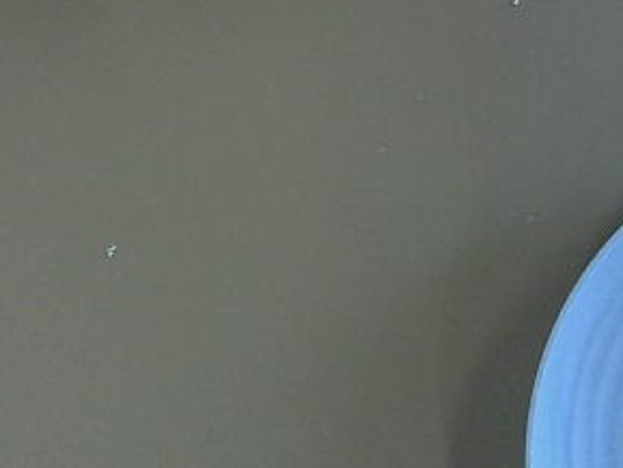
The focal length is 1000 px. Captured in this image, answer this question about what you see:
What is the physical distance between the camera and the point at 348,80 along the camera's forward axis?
36.3 cm

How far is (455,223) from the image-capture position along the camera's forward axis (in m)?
0.366

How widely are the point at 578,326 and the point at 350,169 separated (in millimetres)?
98

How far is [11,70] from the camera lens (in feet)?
1.196

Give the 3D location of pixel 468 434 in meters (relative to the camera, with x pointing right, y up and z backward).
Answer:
(0.057, -0.072, -0.372)

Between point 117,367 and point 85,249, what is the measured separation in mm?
44

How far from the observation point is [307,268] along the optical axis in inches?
14.50

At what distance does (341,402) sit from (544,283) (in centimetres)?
8.5

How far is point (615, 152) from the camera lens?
0.364 m

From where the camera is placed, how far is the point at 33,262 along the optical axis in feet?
1.213

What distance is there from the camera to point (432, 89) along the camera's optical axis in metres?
0.363

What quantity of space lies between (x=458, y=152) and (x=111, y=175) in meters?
0.126

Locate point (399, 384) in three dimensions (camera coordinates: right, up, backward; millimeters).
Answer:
(32, -54, -371)

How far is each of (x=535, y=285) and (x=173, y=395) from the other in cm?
13.7

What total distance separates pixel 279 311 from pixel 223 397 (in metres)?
0.037

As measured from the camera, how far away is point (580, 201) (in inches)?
14.39

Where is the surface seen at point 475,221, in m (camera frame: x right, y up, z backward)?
(0.060, 0.005, -0.366)

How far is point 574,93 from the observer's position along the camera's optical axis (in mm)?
362
